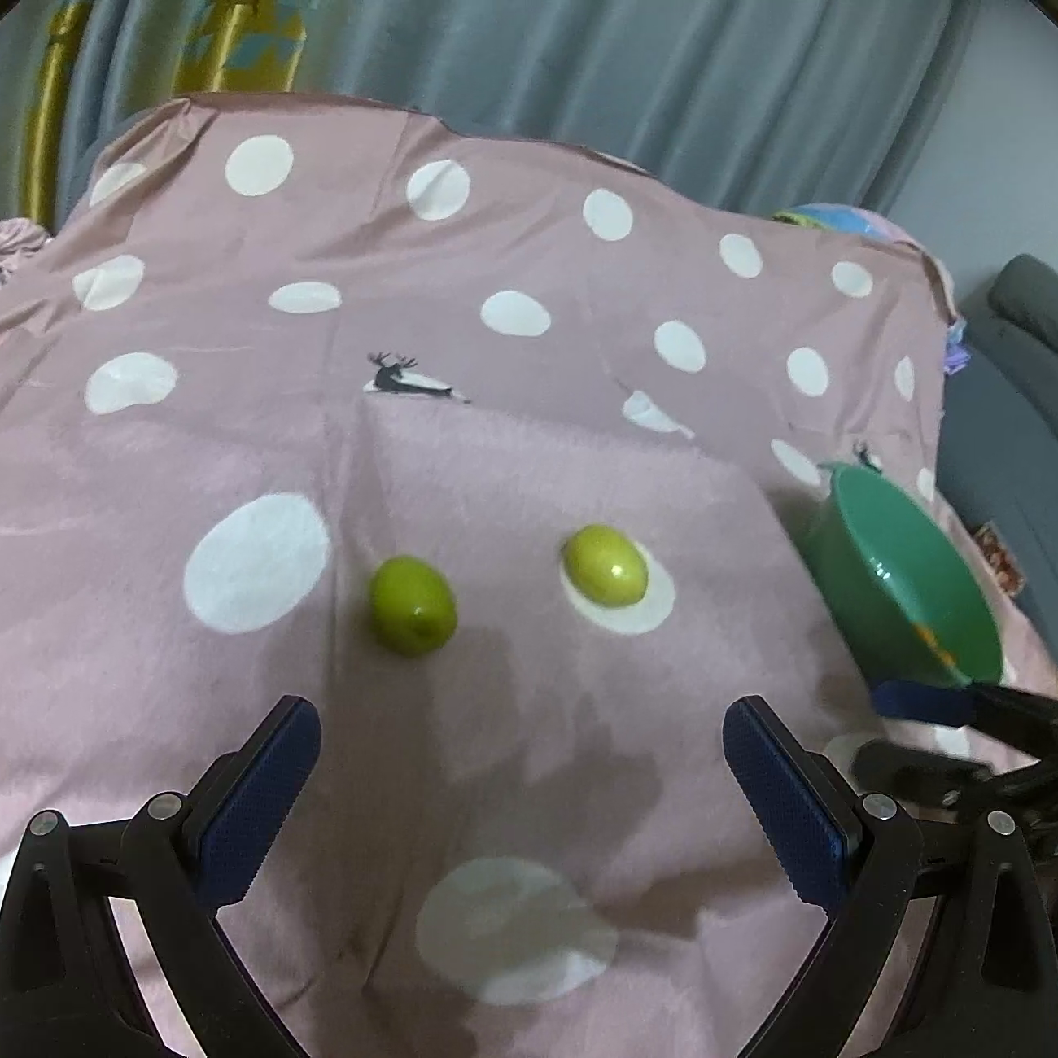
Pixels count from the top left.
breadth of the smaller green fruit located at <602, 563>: 3.6 cm
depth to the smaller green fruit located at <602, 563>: 24.5 cm
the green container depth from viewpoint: 22.5 cm
